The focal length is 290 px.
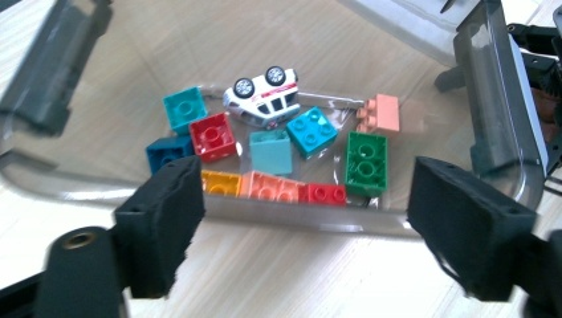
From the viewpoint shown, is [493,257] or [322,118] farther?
[322,118]

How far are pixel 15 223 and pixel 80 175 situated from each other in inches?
7.35

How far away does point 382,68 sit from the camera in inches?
11.73

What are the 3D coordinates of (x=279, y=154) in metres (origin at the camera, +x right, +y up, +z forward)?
(-0.001, 0.004, 0.225)

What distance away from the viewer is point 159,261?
6.7 centimetres

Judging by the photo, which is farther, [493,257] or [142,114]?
[142,114]

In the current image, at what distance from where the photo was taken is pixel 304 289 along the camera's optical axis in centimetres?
22.0

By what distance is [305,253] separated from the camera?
230mm

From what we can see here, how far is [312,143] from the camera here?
0.796 ft

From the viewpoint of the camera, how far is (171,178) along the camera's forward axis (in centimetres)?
8.2

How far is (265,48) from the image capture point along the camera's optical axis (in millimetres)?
306

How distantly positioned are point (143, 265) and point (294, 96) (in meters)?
0.20

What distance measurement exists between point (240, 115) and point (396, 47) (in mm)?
193

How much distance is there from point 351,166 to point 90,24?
20.5 centimetres

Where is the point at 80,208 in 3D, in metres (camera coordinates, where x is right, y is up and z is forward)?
(-0.170, -0.042, 0.242)

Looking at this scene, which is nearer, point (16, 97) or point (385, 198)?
point (16, 97)

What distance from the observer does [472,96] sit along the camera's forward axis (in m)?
0.16

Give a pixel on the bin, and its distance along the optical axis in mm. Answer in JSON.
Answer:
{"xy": [492, 100], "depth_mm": 143}
